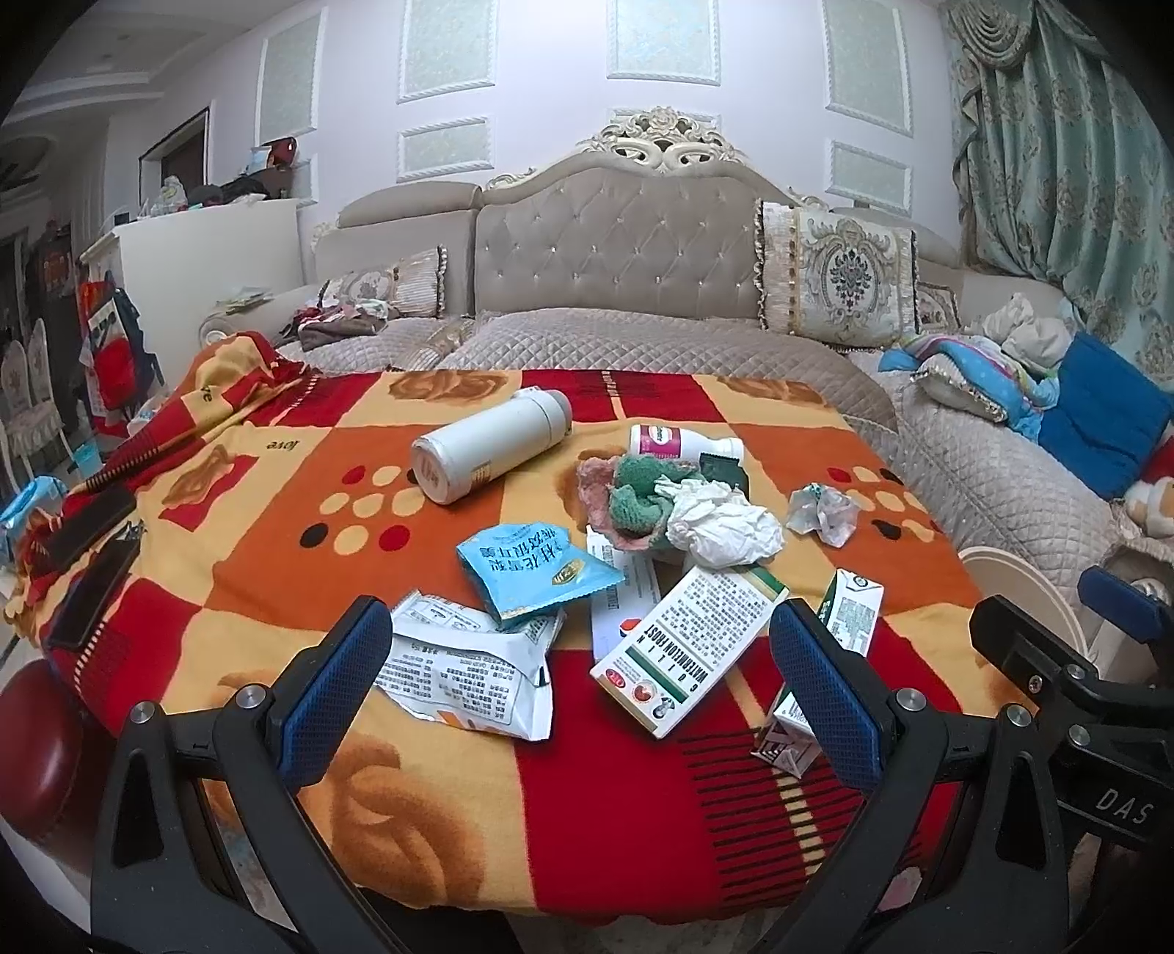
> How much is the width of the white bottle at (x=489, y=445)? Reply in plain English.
Width-wise, the white bottle at (x=489, y=445) comes in at 6.1 cm.
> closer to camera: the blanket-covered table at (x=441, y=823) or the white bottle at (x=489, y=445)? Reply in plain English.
In the comparison between the blanket-covered table at (x=441, y=823) and the white bottle at (x=489, y=445), the closer to the camera is the blanket-covered table.
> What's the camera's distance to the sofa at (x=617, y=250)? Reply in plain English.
The distance between the lens and the sofa at (x=617, y=250) is 151.1 cm.
